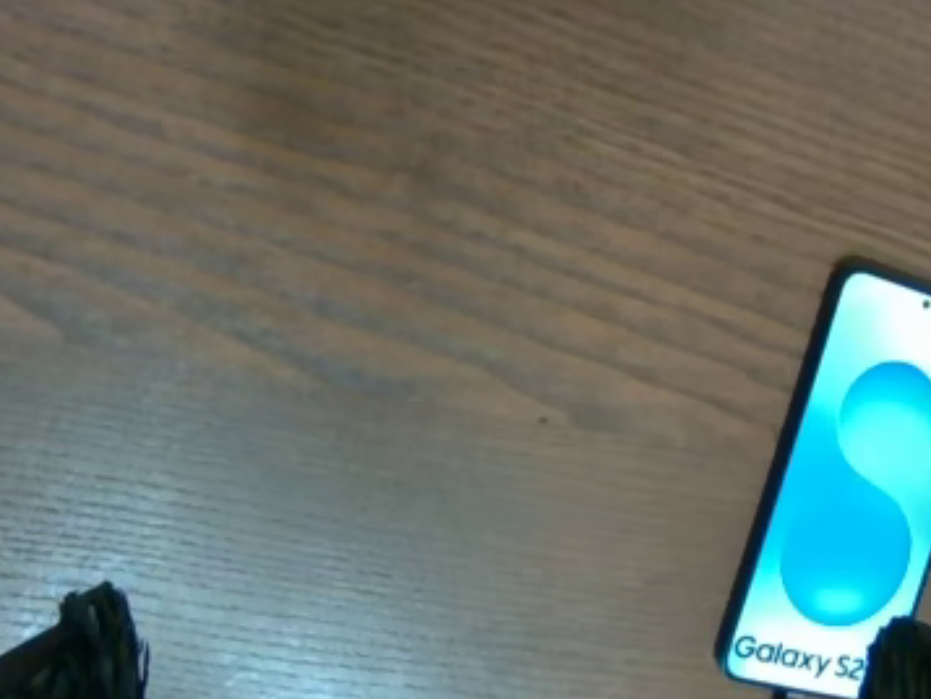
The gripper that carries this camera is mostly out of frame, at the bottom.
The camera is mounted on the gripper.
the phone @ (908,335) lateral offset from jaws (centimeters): right: 15.0
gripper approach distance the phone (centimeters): 21.5
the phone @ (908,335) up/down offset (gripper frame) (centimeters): down: 5.2
